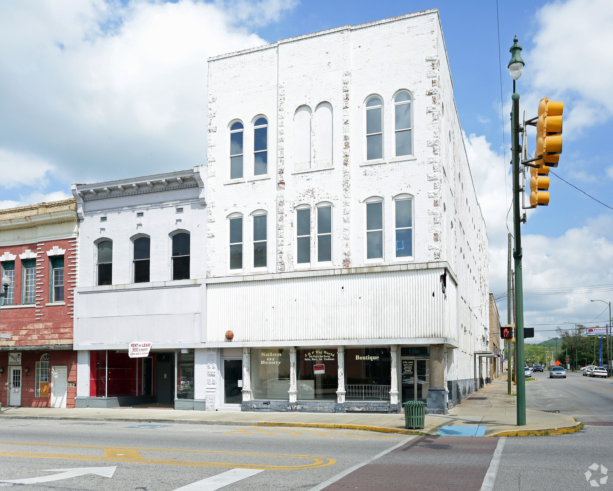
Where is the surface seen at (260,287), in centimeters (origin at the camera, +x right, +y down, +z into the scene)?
(-185, 166, 2412)

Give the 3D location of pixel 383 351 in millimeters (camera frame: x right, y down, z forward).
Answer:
(2861, 3954, 22422)

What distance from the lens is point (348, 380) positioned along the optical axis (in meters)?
22.7

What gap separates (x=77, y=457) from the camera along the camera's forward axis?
41.1 feet

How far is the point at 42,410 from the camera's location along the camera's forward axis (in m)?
26.3

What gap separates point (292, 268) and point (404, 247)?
4510mm

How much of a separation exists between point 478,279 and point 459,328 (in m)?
20.5

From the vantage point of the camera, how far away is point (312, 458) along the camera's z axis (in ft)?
39.8

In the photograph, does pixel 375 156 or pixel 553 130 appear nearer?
pixel 553 130

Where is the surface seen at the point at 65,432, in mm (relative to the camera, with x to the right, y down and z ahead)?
(-7114, 5518, 17734)

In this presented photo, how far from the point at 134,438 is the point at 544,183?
12039 mm

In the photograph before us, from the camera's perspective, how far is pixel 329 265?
23.4 meters

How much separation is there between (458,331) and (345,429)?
11409 mm

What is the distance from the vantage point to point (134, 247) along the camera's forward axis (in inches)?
1069

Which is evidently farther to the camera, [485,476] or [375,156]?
[375,156]

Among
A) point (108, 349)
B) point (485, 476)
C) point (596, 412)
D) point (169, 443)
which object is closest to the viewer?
point (485, 476)

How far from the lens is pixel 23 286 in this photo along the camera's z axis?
28922 millimetres

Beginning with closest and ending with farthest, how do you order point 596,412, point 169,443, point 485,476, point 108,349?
point 485,476, point 169,443, point 596,412, point 108,349

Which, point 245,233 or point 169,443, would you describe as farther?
point 245,233

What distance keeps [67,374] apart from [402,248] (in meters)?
16.4

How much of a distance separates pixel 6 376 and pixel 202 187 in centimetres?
1393

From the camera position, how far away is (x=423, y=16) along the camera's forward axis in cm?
2289

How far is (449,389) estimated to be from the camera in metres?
23.4
